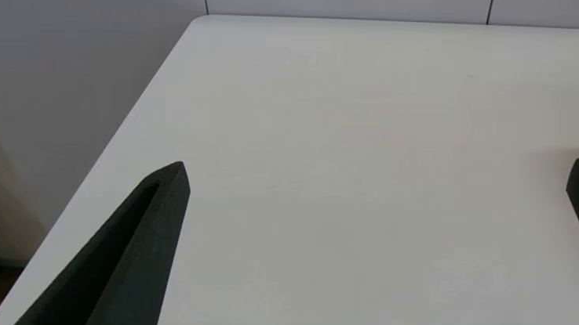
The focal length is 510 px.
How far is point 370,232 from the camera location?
0.400 m

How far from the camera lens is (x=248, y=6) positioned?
734 mm

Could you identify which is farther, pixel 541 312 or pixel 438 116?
pixel 438 116

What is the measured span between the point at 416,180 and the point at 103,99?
60.4 centimetres

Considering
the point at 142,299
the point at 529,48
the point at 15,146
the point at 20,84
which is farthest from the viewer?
the point at 15,146

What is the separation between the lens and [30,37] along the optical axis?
0.819 m

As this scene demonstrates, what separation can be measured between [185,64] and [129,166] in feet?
0.624

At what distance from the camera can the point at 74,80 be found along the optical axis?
2.814ft

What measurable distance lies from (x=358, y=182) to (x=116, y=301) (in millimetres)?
377

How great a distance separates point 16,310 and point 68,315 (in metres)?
0.317

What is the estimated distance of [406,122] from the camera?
51.9 cm

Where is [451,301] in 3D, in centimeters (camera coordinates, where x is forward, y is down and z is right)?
(34.4, 9.9, 11.6)

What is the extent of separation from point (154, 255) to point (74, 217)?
36.0 cm

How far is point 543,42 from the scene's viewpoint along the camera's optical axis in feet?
2.166

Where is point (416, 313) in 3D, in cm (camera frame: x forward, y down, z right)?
(33.8, 10.5, 8.8)

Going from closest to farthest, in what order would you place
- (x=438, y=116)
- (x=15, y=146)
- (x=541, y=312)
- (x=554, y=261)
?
(x=541, y=312) → (x=554, y=261) → (x=438, y=116) → (x=15, y=146)

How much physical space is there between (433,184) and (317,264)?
0.456 ft

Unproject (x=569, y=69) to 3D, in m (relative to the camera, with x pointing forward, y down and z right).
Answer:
(0.602, -0.117, 0.350)

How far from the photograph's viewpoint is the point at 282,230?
1.331ft

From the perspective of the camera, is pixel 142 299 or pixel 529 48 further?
pixel 529 48

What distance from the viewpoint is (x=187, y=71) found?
1.997 feet

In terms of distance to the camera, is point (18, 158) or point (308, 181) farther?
point (18, 158)

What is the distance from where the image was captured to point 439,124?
516 millimetres
